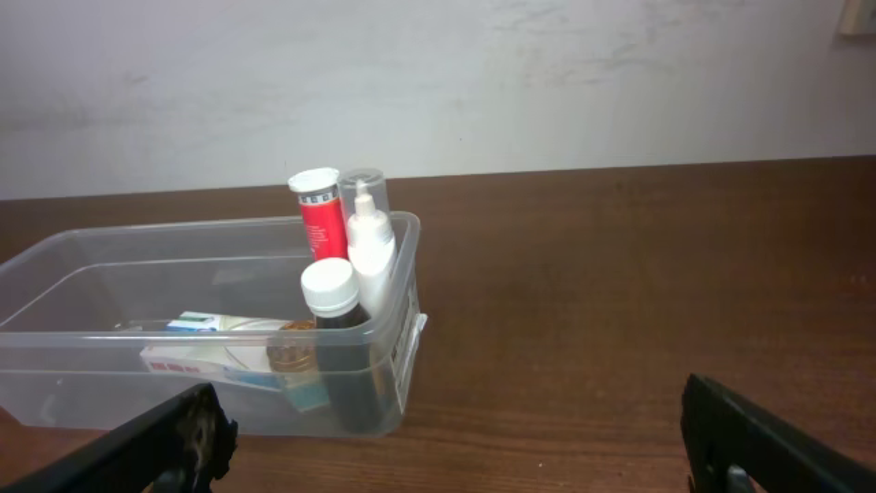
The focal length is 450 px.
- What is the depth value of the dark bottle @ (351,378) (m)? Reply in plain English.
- In this image, the depth of the dark bottle @ (351,378) is roughly 0.262m.
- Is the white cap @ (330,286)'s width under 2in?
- Yes.
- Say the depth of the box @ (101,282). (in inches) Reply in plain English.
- Measured from the camera, the box @ (101,282) is 15.9in away.
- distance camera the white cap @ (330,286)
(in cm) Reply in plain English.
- Relative to the camera, the white cap @ (330,286) sits at a depth of 26.8cm.
